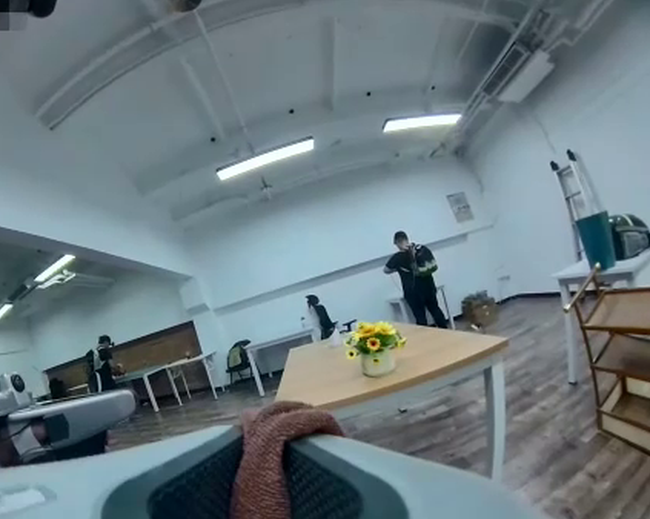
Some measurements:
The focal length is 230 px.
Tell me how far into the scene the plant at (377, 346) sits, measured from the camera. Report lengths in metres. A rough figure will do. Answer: I'd say 0.68 m.
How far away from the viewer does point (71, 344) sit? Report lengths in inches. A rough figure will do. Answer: Maybe 115 in.
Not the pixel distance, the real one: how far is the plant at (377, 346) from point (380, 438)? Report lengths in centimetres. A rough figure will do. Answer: Roughly 119 cm in a straight line.
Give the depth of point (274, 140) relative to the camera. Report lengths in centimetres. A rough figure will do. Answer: It's roughly 293 cm from the lens.
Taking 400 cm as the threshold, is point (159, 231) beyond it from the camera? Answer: No
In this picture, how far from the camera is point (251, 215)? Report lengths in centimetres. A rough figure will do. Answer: Roughly 395 cm from the viewpoint.
